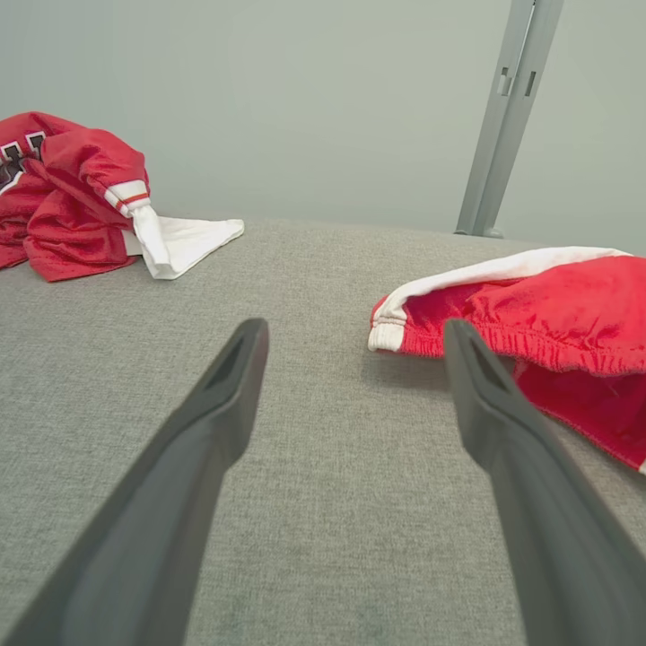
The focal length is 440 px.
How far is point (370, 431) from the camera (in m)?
0.220
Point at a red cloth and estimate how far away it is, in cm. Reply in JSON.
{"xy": [17, 209], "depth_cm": 30.8}
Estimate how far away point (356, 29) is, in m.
0.613
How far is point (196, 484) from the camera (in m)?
0.068
